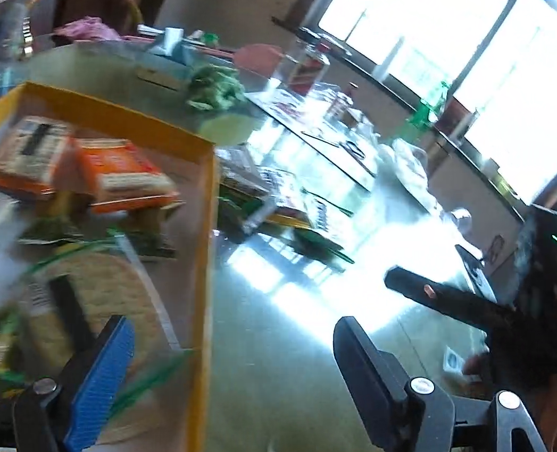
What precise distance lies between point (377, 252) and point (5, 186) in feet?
1.600

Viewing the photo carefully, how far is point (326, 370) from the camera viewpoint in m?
0.307

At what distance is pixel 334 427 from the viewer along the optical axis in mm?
263

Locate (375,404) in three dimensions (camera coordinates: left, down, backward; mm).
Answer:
(-28, 49, -78)

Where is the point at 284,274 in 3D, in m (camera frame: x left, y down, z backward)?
(-0.007, 0.054, -0.368)

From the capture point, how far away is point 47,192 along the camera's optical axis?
200mm

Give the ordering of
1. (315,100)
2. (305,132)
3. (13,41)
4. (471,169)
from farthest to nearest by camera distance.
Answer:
(471,169), (315,100), (305,132), (13,41)

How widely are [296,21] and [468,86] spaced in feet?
3.217

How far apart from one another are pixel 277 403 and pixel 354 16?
185.4 centimetres

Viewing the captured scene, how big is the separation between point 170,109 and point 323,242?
0.286 metres

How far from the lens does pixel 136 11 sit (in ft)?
4.080

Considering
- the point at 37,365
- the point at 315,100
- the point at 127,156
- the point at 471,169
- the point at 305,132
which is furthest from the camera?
the point at 471,169

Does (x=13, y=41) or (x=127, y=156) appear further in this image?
(x=13, y=41)

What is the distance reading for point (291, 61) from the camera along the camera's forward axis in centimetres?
83.7

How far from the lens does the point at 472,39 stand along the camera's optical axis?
130.7 centimetres

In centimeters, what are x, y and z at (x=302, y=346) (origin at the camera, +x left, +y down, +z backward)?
(-2.6, 11.9, -31.2)

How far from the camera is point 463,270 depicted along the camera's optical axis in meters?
0.685

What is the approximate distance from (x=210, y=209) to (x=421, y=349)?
1.171 ft

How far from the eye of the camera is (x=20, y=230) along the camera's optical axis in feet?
0.606

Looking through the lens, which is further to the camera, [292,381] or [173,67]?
[173,67]

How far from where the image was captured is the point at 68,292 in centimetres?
14.6

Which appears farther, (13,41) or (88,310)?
(13,41)

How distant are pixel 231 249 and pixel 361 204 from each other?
302 millimetres
